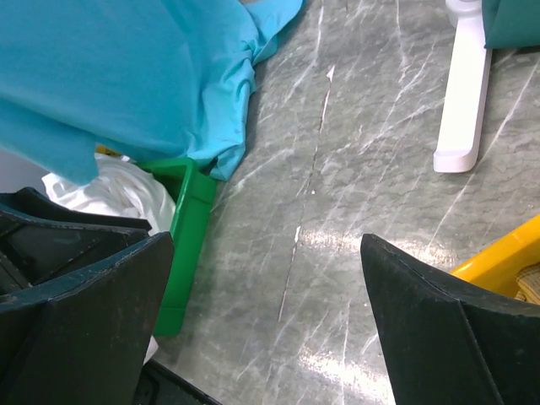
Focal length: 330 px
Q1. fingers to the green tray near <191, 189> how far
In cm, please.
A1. about 31.4cm

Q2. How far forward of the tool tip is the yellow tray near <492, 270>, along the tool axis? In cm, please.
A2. about 2.1cm

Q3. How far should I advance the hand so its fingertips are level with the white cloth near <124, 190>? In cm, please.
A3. about 23.5cm

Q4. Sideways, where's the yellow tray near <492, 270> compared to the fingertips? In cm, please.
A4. right by 14.5cm

